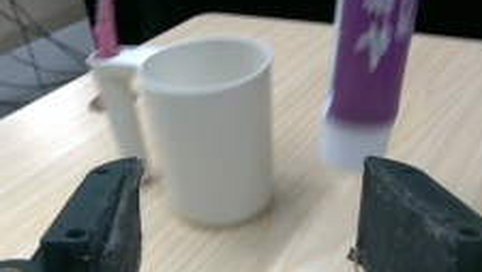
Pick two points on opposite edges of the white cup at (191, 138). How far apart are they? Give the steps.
Real size ≈ 11.3 cm
Edge pixels: (179, 44), (203, 224)
Size in the image = √((203 − 179)² + (224 − 44)²) = 182 px
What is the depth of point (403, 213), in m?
0.087
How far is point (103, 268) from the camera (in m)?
0.074
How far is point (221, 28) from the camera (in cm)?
59.4
